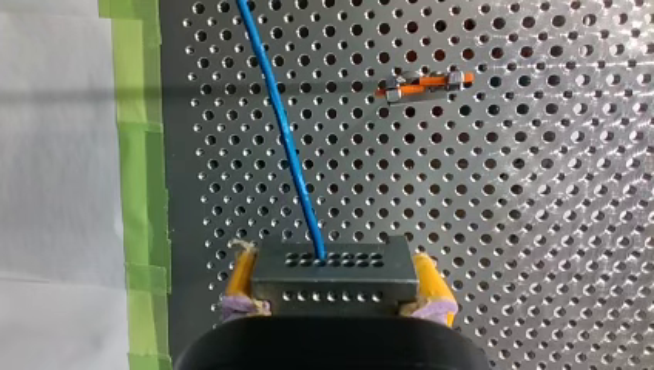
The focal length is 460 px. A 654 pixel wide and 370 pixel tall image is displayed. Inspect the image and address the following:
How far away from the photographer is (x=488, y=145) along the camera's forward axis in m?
0.349

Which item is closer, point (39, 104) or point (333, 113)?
point (333, 113)

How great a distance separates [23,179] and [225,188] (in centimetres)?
19.7

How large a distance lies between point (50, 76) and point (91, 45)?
0.166 ft

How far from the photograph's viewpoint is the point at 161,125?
1.254 ft

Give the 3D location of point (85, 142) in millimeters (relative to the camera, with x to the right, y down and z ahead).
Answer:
(-209, -48, 401)

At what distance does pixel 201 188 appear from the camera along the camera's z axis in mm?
391

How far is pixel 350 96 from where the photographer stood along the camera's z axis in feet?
1.164

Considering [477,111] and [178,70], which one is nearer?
[477,111]

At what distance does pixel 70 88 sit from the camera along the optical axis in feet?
1.285

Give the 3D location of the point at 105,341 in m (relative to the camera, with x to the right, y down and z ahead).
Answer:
(-0.213, 0.137, 0.445)

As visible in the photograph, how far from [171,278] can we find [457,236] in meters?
0.250

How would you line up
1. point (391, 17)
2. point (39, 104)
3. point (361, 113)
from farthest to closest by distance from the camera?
point (39, 104), point (361, 113), point (391, 17)

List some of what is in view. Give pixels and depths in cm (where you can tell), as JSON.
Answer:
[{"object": "post", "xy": [423, 84], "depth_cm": 19.8}, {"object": "blue cable", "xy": [289, 139]}, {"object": "green tape", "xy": [139, 154], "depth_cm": 39.1}, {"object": "connector", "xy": [332, 267]}]

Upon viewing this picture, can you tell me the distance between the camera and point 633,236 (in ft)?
1.149

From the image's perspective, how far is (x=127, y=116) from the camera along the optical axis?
0.385 m

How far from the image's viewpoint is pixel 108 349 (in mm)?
446

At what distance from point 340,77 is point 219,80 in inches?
3.76
